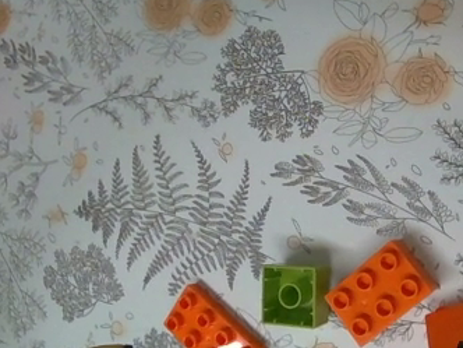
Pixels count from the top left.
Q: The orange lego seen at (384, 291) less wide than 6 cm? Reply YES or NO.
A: YES
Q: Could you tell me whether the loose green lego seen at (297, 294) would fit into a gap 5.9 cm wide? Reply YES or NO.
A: YES
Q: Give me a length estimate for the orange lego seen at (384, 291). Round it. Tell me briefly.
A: Around 5 cm long.
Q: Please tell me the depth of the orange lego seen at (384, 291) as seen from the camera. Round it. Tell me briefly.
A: 27 cm or so.
